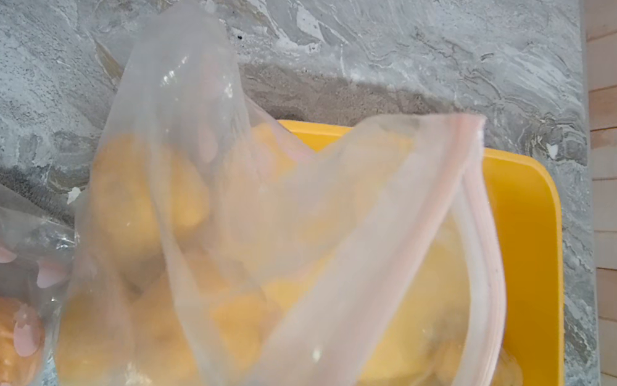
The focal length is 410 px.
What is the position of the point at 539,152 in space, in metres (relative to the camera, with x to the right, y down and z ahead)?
(0.270, -0.048, 0.541)

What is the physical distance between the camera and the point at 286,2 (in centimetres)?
37.0

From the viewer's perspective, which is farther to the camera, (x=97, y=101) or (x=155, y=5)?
(x=155, y=5)

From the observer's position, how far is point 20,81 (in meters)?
0.265

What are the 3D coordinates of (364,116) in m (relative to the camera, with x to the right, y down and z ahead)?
(0.051, -0.070, 0.413)

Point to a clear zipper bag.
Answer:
(306, 267)

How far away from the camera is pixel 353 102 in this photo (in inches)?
15.95

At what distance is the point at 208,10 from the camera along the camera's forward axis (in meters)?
0.333

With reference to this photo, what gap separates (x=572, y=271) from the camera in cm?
56.8

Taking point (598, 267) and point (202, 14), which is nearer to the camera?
point (202, 14)

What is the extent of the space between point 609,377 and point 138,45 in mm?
714

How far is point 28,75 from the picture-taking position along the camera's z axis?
267 mm

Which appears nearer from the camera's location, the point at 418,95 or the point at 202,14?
the point at 202,14

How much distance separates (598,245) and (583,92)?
0.660ft

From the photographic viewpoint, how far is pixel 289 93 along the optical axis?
37.1cm

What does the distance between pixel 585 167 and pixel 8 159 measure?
0.642 meters

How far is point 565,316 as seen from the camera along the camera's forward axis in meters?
0.558

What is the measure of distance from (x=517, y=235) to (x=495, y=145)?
9.9cm
